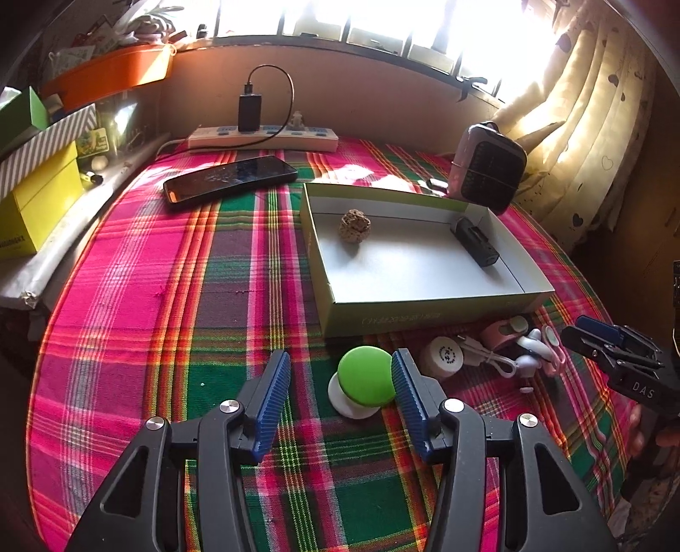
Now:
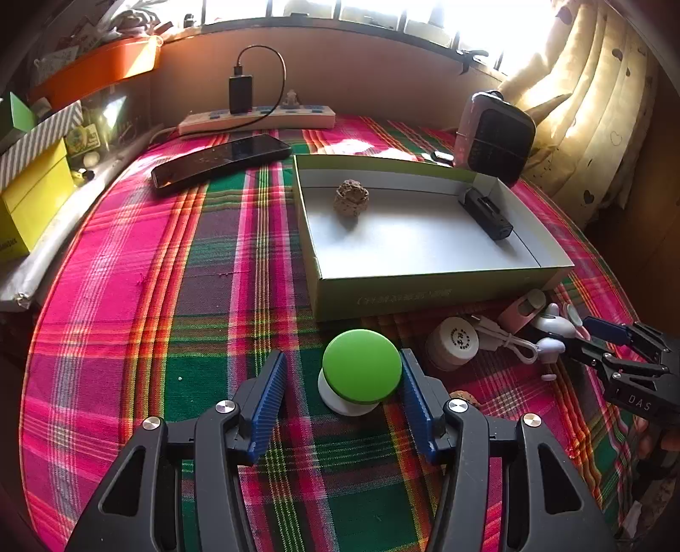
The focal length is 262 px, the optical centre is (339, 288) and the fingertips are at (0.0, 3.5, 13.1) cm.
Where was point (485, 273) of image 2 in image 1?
[472, 299]
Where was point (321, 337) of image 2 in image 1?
[327, 350]
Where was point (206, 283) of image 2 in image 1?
[224, 299]
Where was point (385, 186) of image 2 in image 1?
[385, 214]
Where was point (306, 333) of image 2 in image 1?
[315, 347]
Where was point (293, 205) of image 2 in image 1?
[301, 230]
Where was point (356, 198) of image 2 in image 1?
[359, 227]
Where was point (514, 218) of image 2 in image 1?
[501, 246]
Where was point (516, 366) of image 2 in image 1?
[496, 379]
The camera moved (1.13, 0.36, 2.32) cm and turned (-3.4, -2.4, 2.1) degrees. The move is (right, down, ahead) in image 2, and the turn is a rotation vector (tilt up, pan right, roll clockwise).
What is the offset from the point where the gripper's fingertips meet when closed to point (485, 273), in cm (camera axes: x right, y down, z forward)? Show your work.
In image 1: (472, 299)
Lens distortion: too large to triangulate
Estimated depth ≈ 13.8 cm
Right of the camera ≈ 8.7 cm
Down from the camera ≈ -0.9 cm
Offset = (right, down, depth) - fingertips = (8.7, -0.9, 13.8) - (0.0, 3.5, 13.1) = (8.7, -4.4, 0.7) cm
Would closing now pinch that exact spot? no
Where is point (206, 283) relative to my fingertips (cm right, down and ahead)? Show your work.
In image 1: (224, 299)
Lens distortion: too large to triangulate
Estimated depth ≈ 15.2 cm
Right of the camera ≈ -8.5 cm
Down from the camera ≈ -0.3 cm
Offset = (right, down, depth) - fingertips = (-8.5, -0.3, 15.2) - (0.0, 3.5, 13.1) = (-8.5, -3.8, 2.1) cm
Would closing now pinch that exact spot? no
